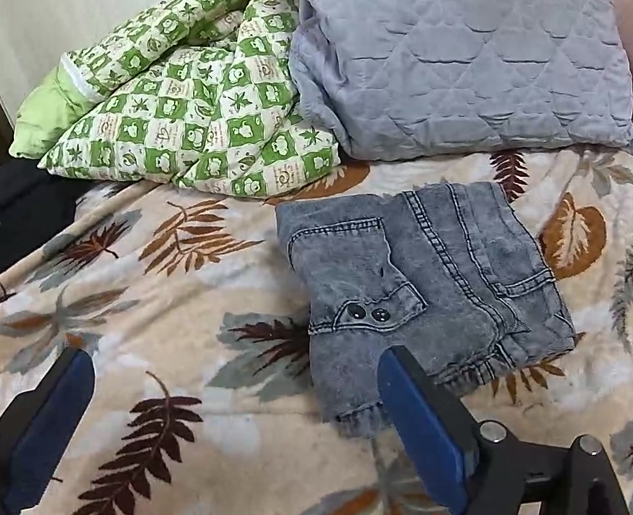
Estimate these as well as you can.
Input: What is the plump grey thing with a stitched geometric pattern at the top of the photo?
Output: It is a grey quilted pillow.
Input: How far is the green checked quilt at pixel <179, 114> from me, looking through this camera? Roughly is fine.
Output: 456 millimeters
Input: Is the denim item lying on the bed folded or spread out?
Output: Folded
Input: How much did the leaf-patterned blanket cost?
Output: Can't tell from the photo
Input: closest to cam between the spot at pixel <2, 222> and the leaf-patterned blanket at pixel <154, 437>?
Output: the leaf-patterned blanket
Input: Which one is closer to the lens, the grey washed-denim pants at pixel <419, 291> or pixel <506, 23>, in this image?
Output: the grey washed-denim pants at pixel <419, 291>
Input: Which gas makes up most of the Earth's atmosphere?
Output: Nitrogen
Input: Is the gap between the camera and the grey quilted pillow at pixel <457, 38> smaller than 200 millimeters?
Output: nope
